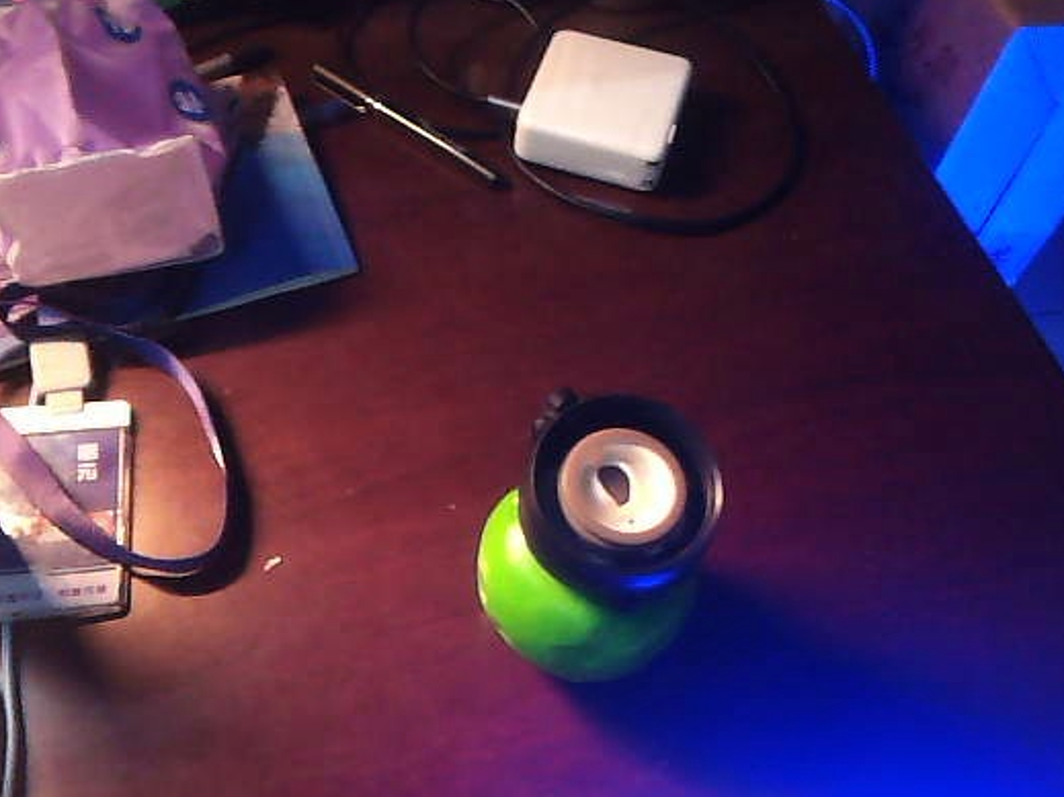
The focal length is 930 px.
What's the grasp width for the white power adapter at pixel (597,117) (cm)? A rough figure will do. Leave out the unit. 8
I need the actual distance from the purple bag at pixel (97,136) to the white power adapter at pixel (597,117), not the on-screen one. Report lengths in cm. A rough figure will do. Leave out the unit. 25
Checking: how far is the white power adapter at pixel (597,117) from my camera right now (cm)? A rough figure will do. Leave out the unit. 49
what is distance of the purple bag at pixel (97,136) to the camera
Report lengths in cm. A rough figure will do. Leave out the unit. 40
